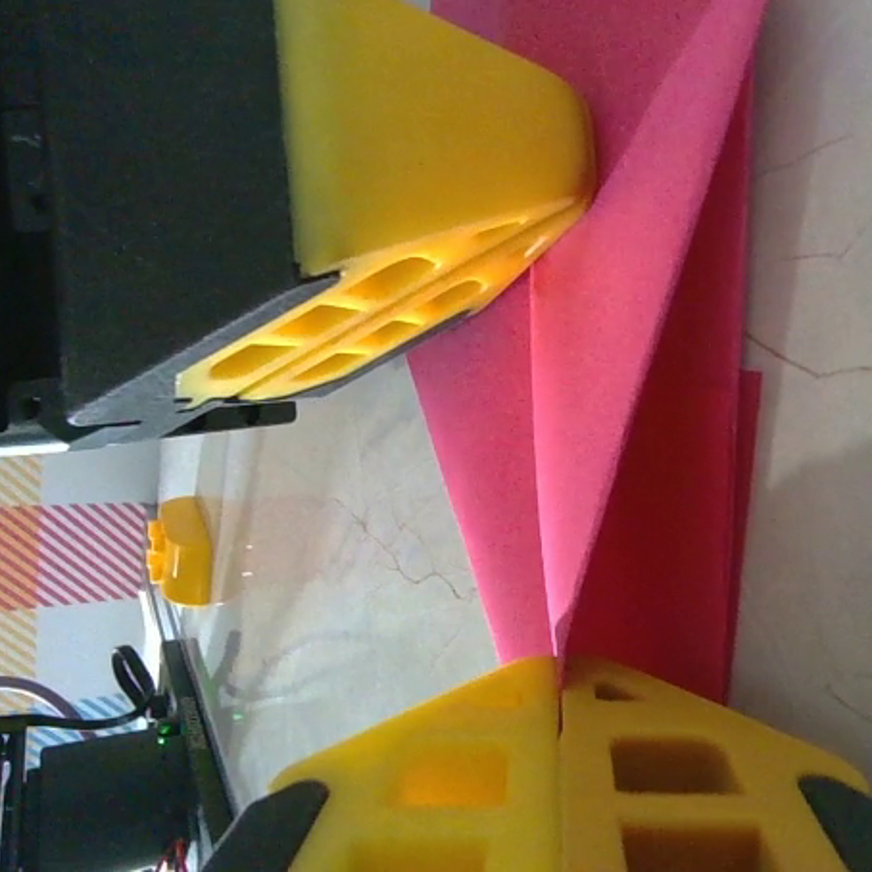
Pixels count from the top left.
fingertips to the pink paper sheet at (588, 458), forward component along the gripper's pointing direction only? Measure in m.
0.017 m

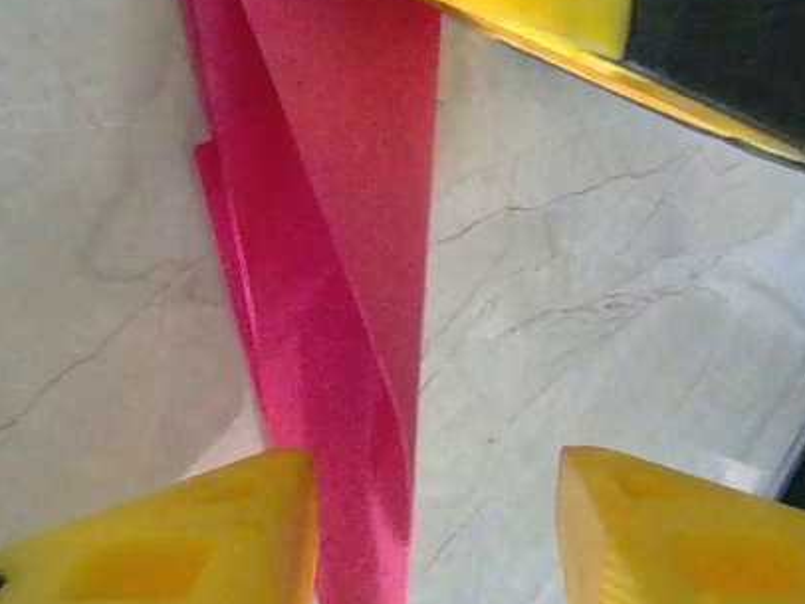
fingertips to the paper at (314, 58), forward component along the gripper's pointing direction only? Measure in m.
0.027 m

